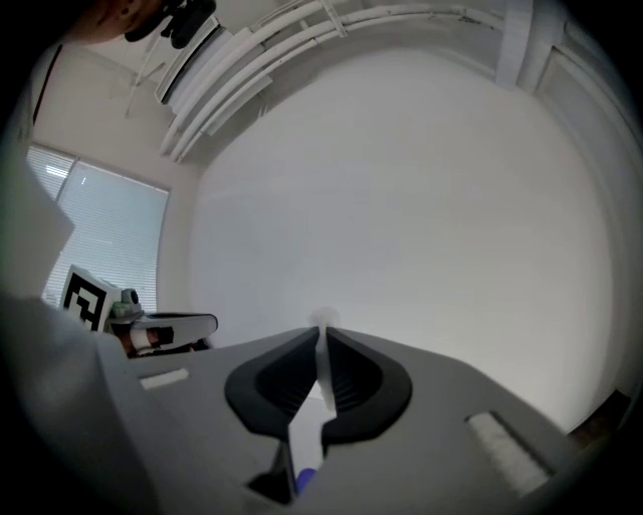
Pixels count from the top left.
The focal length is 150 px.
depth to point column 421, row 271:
399mm
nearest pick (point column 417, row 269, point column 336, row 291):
point column 417, row 269
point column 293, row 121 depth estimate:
744mm
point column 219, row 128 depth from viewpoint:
1152mm
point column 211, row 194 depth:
1052mm
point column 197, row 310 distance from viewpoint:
912mm
